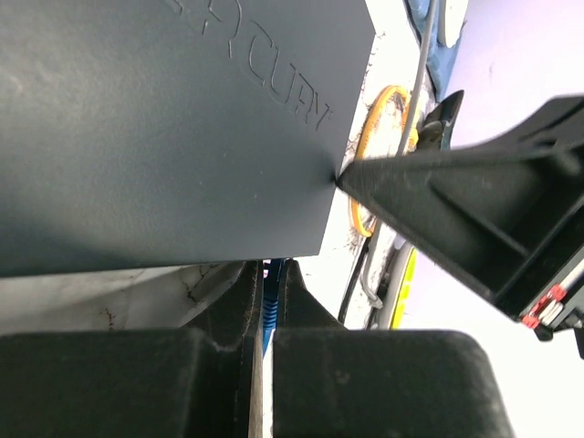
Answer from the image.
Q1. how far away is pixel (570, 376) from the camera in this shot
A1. ~56.3 cm.

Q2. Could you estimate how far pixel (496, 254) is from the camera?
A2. ~15.1 cm.

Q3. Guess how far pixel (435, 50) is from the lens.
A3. ~39.5 cm.

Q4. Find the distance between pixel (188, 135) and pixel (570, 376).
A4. ~72.4 cm.

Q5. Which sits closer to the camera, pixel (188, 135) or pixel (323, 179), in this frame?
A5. Pixel (188, 135).

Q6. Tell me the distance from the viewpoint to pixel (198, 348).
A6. ~3.8 cm.

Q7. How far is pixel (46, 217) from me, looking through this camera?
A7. ~4.8 cm.

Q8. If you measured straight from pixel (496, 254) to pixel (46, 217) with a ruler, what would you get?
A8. ~15.8 cm.

